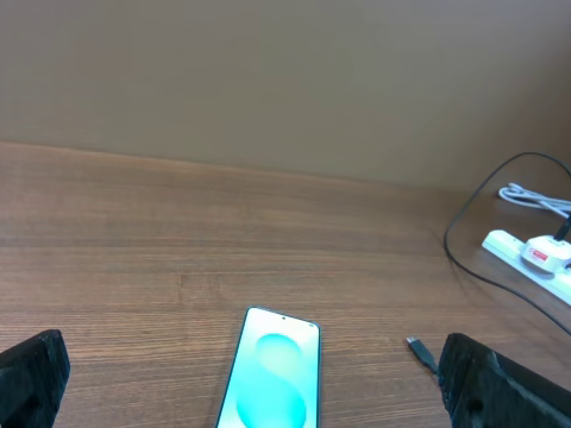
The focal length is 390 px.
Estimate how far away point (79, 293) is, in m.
0.327
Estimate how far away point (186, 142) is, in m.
0.609
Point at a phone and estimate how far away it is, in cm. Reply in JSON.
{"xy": [271, 398], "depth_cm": 27.6}
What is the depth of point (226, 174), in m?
0.612
